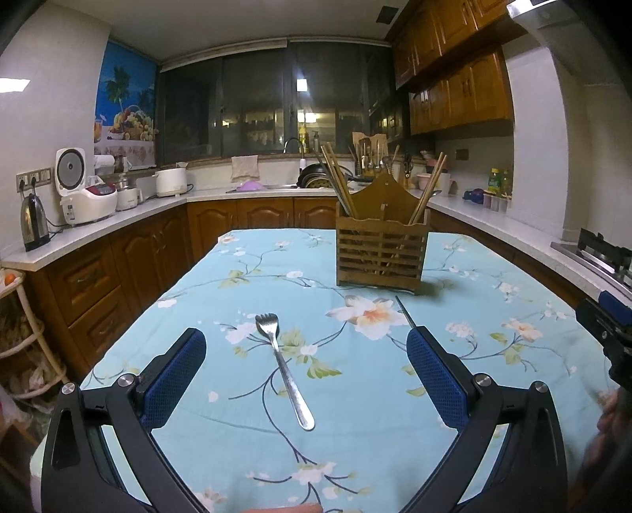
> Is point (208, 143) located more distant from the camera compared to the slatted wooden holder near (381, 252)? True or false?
True.
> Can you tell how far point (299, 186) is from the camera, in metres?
Approximately 1.587 m.
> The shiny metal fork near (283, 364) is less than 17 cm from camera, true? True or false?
False.
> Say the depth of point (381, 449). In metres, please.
Point (381, 449) sits about 0.140 m away.
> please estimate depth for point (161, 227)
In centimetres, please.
It's about 118.9 cm away.
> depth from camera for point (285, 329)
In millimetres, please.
Its depth is about 297 mm.
